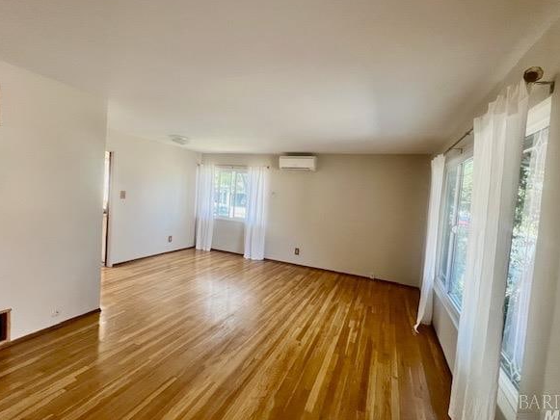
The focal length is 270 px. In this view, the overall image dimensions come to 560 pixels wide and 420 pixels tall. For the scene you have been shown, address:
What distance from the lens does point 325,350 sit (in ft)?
8.15

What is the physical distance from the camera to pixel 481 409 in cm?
124

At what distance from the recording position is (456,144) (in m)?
2.55

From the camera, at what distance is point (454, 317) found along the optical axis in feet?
7.43

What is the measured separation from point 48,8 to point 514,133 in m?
2.28

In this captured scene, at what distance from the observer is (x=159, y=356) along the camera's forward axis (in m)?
2.26

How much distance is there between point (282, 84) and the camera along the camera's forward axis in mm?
1963

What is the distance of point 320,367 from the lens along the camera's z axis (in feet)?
7.31

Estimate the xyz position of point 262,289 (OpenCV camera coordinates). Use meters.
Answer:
(-0.25, 1.18, 3.98)

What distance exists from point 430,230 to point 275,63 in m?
2.54

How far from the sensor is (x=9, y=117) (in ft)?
6.92

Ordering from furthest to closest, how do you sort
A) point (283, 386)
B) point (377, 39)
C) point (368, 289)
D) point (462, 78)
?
point (368, 289) → point (283, 386) → point (462, 78) → point (377, 39)

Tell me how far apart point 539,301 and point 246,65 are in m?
1.96

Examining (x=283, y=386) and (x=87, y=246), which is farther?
(x=87, y=246)

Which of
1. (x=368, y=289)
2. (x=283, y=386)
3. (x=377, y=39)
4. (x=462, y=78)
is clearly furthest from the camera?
(x=368, y=289)

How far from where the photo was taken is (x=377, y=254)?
4742mm

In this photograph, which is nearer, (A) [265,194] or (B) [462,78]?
(B) [462,78]

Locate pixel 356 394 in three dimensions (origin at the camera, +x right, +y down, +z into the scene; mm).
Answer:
(557, 1336, 1935)

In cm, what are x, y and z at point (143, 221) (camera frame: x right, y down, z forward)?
(-254, 20, 504)

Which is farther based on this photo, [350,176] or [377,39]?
[350,176]

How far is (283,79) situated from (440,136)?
226 centimetres

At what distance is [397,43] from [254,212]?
14.9 ft

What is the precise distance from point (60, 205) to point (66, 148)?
1.71 feet
